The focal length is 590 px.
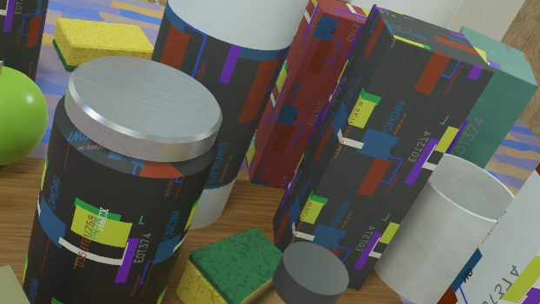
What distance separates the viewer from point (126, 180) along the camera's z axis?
10.68 inches

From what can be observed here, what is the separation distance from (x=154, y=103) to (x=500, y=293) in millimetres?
222

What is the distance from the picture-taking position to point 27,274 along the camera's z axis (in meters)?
0.332

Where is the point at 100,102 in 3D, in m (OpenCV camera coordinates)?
(-0.079, -0.023, 0.272)

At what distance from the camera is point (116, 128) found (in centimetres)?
26.2

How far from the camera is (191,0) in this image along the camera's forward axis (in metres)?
0.354

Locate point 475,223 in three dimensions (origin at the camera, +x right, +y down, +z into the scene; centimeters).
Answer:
(14.6, 5.0, 42.4)

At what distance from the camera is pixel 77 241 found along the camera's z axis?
0.294m

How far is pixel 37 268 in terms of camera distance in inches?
12.55

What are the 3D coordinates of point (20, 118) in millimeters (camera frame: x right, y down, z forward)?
(-170, -23, 394)

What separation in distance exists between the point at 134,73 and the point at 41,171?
175 mm

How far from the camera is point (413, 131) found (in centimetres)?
37.8

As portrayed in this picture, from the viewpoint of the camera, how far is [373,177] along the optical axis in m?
0.397

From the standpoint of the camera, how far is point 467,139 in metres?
0.508
